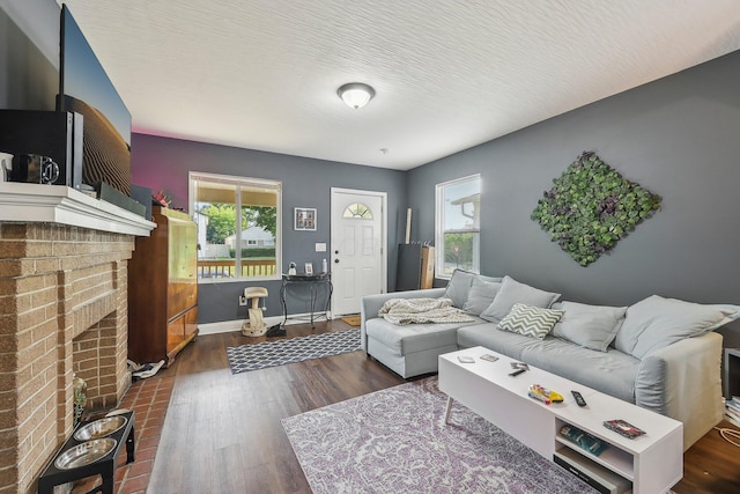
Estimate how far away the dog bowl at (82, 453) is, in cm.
144.7
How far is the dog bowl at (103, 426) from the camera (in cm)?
164.0
